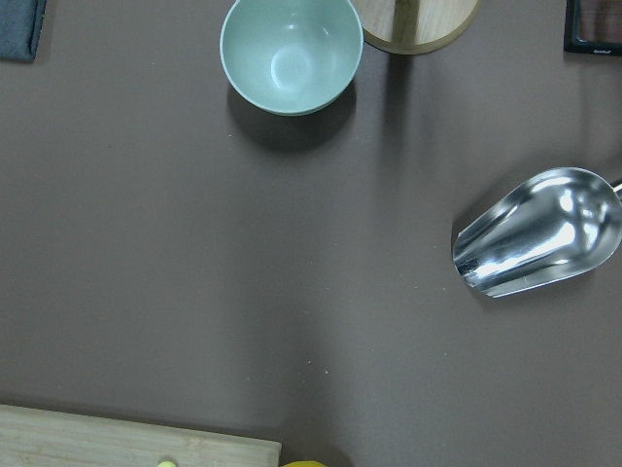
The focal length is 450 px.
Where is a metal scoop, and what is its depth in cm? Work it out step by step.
Pixel: (538, 243)
Edges: (523, 182), (556, 281)
Apparent size = √((556 − 523)² + (281 − 182)²) = 104 px
Physical size ≈ 9.4 cm
Depth = focal length × physical size ÷ apparent size = 450 × 9.4 ÷ 104 = 40.7 cm
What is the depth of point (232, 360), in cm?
45.7
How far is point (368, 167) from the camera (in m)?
0.461
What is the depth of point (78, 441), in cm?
44.8
